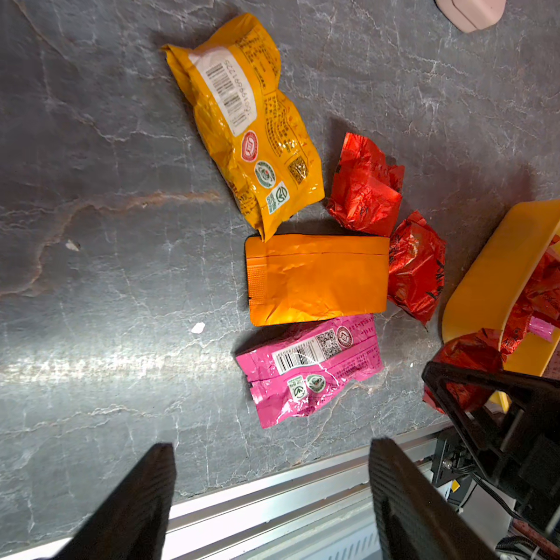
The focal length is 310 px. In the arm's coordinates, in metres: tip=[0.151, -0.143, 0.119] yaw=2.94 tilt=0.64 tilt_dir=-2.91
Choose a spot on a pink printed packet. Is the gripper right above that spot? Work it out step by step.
Pink printed packet: at (299, 370)
Where the gripper would land: (166, 333)
Error right in the image ≈ 0.080 m
Error up in the image ≈ -0.035 m
Image right, in the arm's axes = (cos(yaw), sin(yaw)) = (cos(2.94), sin(2.94)) = (-0.980, 0.200)
Image up, in the arm's axes = (-sin(yaw), cos(yaw)) = (-0.200, -0.980)
Move = error right × image right + error up × image up = 0.080 × (-0.980, 0.200) + (-0.035) × (-0.200, -0.980) = (-0.071, 0.050) m
Target = tip + move = (0.151, -0.143) + (-0.071, 0.050) = (0.080, -0.093) m
Length of the move = √((-0.071)² + 0.050²) = 0.087 m
Lined up (within 0.02 m)? 0.087 ≥ 0.02, so no
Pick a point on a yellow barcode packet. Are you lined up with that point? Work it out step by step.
Yellow barcode packet: at (253, 131)
Where the gripper would land: (166, 333)
Error right in the image ≈ 0.045 m
Error up in the image ≈ 0.105 m
Image right, in the arm's axes = (cos(yaw), sin(yaw)) = (cos(2.94), sin(2.94)) = (-0.980, 0.200)
Image up, in the arm's axes = (-sin(yaw), cos(yaw)) = (-0.200, -0.980)
Move = error right × image right + error up × image up = 0.045 × (-0.980, 0.200) + 0.105 × (-0.200, -0.980) = (-0.065, -0.094) m
Target = tip + move = (0.151, -0.143) + (-0.065, -0.094) = (0.086, -0.237) m
Length of the move = √((-0.065)² + (-0.094)²) = 0.114 m
Lined up (within 0.02 m)? 0.114 ≥ 0.02, so no
